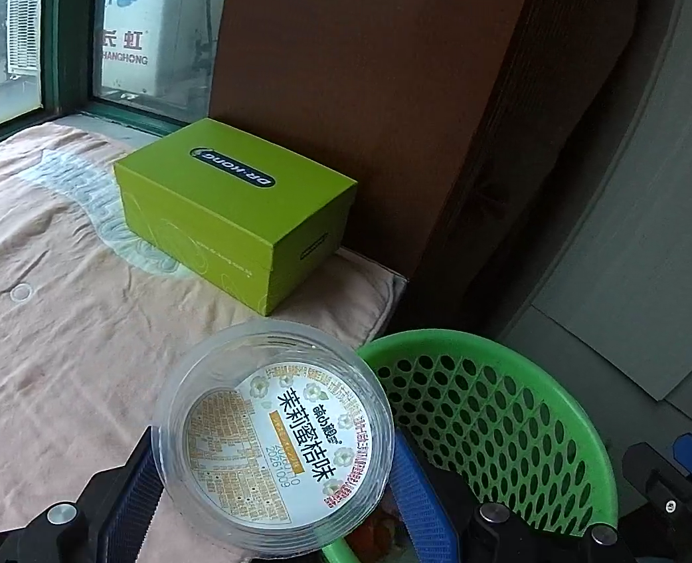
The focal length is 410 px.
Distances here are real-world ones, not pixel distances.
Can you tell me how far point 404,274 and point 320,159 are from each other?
15.9cm

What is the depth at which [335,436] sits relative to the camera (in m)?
0.114

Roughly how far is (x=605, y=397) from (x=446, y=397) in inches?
20.29

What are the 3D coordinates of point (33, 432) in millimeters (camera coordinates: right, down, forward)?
(-221, 104, 215)

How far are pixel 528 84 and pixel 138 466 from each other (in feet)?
2.308

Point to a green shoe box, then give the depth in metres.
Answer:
(236, 211), 0.327 metres

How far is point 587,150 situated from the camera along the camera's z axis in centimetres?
57.8

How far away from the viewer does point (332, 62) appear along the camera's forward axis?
1.222ft

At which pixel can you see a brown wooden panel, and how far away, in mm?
[376, 44], 347 mm

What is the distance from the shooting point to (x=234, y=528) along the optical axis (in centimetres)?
8.7

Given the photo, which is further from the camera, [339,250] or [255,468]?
[339,250]

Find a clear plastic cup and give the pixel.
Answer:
(276, 437)

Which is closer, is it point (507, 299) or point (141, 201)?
point (141, 201)

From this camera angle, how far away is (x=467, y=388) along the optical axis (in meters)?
0.387

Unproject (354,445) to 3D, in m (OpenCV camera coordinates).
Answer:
(0.003, 0.047, 0.112)

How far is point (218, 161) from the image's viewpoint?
1.237 ft

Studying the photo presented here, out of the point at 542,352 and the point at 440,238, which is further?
the point at 542,352

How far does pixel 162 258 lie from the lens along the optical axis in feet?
1.280

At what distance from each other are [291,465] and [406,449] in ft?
0.107

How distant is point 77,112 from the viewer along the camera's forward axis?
654 mm

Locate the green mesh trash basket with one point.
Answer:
(509, 410)
